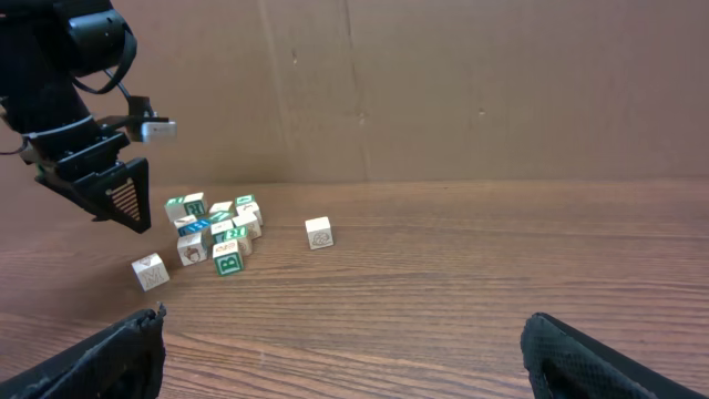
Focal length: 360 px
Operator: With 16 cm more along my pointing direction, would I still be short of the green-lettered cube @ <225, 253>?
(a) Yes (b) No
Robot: a
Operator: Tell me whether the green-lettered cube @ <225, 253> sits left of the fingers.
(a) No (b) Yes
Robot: b
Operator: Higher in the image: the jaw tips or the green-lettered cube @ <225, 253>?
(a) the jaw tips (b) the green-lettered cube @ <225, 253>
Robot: b
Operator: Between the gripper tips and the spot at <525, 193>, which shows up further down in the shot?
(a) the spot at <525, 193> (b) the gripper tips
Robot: b
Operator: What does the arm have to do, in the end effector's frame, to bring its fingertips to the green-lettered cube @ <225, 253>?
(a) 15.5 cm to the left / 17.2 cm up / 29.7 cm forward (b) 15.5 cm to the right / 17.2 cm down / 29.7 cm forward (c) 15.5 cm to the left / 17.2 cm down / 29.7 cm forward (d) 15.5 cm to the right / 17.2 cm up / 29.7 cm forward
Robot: c
